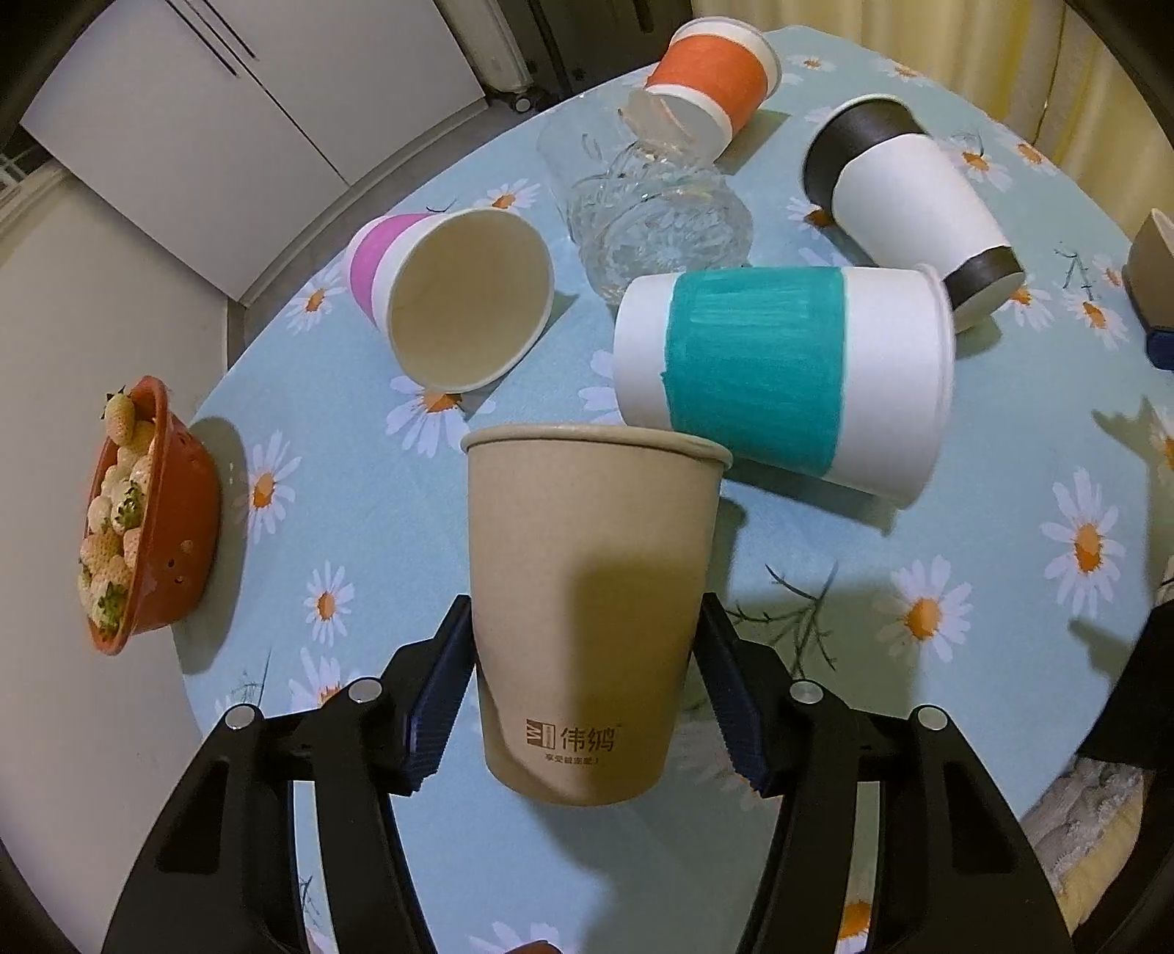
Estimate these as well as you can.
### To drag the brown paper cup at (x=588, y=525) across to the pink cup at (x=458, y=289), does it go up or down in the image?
Up.

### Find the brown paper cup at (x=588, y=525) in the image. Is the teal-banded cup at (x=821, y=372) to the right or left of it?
Right.

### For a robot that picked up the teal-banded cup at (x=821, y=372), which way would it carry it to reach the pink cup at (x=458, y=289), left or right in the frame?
Left.

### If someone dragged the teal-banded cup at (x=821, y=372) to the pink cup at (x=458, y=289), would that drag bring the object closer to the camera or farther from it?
Farther.

